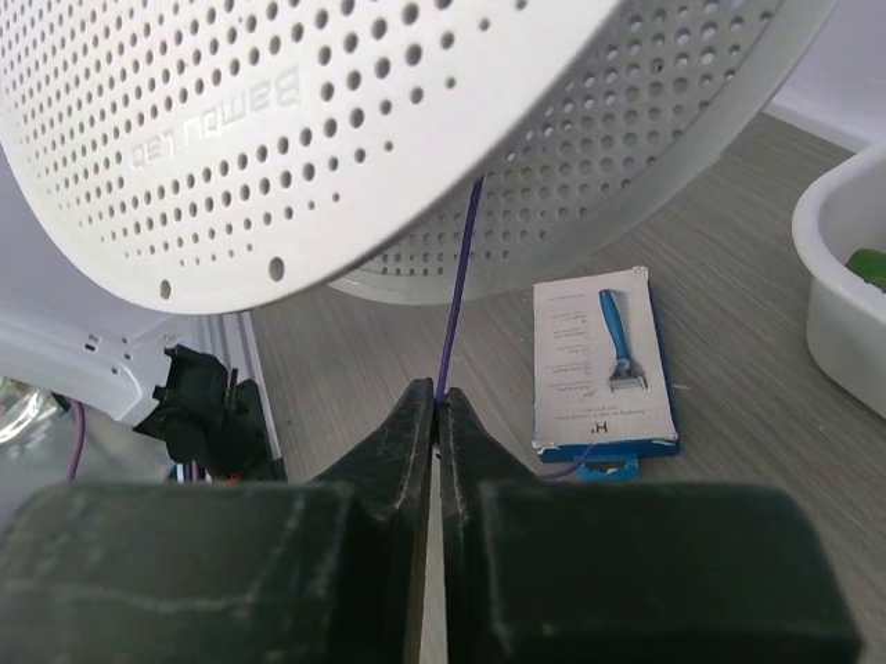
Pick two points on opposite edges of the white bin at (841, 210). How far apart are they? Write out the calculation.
Real size ≈ 16.5 cm
Edges: (839, 166), (839, 383)
Size in pixels = 383 - 166 = 217 px
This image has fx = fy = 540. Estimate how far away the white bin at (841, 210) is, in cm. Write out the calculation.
Depth = focal length * real size / size in pixels = 540 * 16.5 / 217 = 41.1 cm
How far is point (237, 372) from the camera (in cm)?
68.5
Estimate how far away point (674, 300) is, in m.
0.539
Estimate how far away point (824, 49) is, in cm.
59.2
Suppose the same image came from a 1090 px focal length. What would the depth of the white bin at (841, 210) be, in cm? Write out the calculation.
Depth = focal length * real size / size in pixels = 1090 * 16.5 / 217 = 82.9 cm
